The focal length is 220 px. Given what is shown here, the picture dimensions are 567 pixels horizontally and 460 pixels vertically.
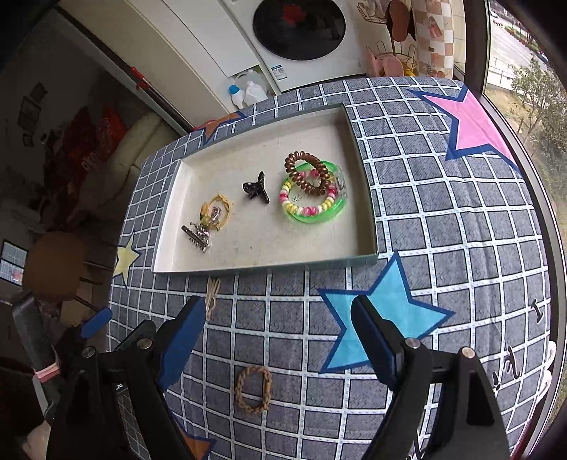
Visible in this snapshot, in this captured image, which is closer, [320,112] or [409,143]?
[409,143]

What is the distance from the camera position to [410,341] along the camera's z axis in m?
0.068

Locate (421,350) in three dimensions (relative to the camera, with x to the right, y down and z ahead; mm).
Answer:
(55, 42, 62)

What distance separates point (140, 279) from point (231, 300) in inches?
8.53

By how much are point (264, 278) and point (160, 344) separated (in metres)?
0.175

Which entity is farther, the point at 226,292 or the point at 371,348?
the point at 226,292

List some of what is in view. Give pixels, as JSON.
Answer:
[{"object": "brown coil hair tie", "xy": [308, 172]}, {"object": "bead bracelet", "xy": [307, 209]}, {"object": "braided brown band", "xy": [253, 389]}]

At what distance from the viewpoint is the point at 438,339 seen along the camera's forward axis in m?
0.148

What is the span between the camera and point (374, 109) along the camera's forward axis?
257mm

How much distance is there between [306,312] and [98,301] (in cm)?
199.8

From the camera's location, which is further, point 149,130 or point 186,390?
point 149,130

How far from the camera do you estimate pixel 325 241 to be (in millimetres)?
225

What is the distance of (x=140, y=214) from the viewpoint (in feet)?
1.355

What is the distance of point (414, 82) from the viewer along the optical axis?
0.240m

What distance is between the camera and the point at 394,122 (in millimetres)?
236

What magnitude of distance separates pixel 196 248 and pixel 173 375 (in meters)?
0.246

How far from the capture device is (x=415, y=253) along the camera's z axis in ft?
0.605

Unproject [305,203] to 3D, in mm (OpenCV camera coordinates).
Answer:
(32, -44, 247)
